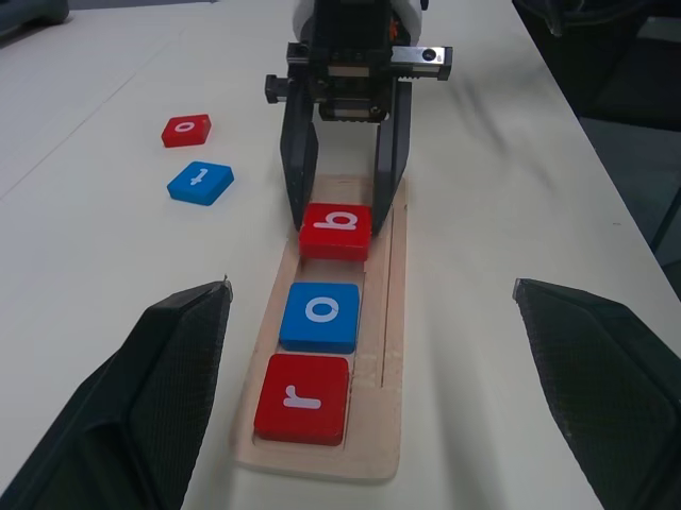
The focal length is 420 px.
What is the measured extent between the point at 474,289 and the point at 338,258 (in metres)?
0.06

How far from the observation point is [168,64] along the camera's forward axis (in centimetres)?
41.8

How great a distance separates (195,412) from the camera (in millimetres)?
78

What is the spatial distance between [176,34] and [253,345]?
1.525 ft

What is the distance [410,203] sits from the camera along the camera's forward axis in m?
0.23

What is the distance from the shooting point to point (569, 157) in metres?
0.26

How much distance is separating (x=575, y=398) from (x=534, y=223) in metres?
0.15

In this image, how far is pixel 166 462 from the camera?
6.6 centimetres

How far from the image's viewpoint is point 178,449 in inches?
2.78

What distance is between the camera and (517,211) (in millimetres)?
221

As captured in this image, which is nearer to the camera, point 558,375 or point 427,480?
point 558,375

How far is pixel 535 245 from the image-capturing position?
0.666 feet

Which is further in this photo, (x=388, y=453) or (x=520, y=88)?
(x=520, y=88)

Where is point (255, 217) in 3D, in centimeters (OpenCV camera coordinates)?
(-4.6, -2.2, 22.9)

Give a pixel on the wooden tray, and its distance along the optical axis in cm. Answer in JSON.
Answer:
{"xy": [393, 351], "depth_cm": 16.8}

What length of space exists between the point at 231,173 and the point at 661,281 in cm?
23.0

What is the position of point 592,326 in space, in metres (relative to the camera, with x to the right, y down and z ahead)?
(0.045, 0.012, 0.074)

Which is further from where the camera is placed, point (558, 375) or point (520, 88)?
point (520, 88)
